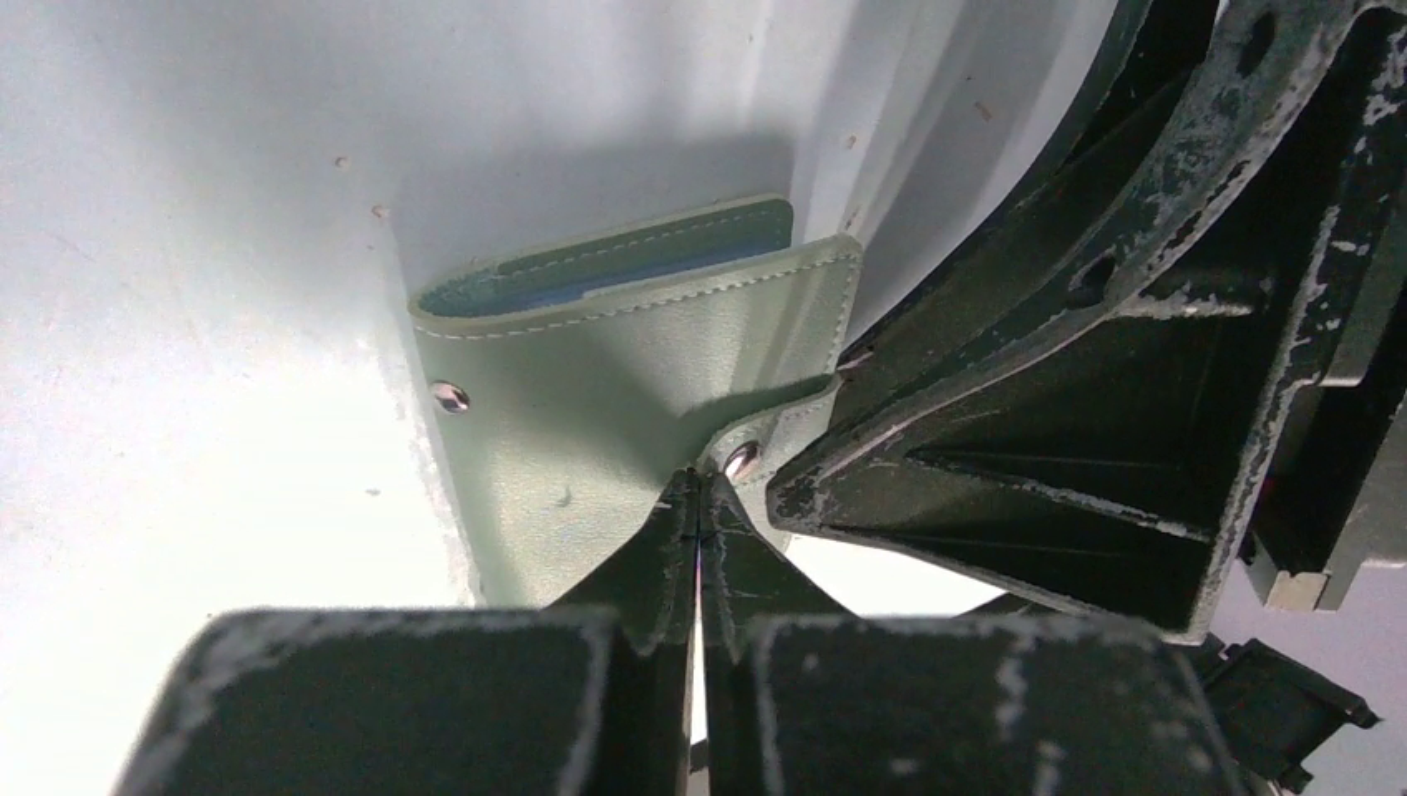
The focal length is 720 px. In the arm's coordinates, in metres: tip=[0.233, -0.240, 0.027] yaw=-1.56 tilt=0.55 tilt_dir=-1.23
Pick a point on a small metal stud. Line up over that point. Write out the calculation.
Small metal stud: at (452, 398)
Where the gripper would land: (656, 433)
Offset right in the image ≈ -0.041 m
Offset up in the image ≈ 0.031 m
Image right, in the arm's axes = (cos(yaw), sin(yaw)) = (cos(-1.56), sin(-1.56)) = (0.011, -1.000)
Image up, in the arm's axes = (-sin(yaw), cos(yaw)) = (1.000, 0.011)
Move = offset right × image right + offset up × image up = -0.041 × (0.011, -1.000) + 0.031 × (1.000, 0.011) = (0.031, 0.041) m
Target = tip + move = (0.233, -0.240) + (0.031, 0.041) = (0.264, -0.199) m
Length of the move = √(0.031² + 0.041²) = 0.051 m
Lined up to begin with (within 0.02 m)? 0.051 ≥ 0.02, so no
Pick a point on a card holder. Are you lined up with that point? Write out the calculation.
Card holder: at (632, 344)
Where the gripper would land: (656, 433)
Offset right in the image ≈ -0.011 m
Offset up in the image ≈ 0.037 m
Image right, in the arm's axes = (cos(yaw), sin(yaw)) = (cos(-1.56), sin(-1.56)) = (0.011, -1.000)
Image up, in the arm's axes = (-sin(yaw), cos(yaw)) = (1.000, 0.011)
Move = offset right × image right + offset up × image up = -0.011 × (0.011, -1.000) + 0.037 × (1.000, 0.011) = (0.037, 0.011) m
Target = tip + move = (0.233, -0.240) + (0.037, 0.011) = (0.270, -0.229) m
Length of the move = √(0.037² + 0.011²) = 0.039 m
Lined up (within 0.02 m)? 0.039 ≥ 0.02, so no
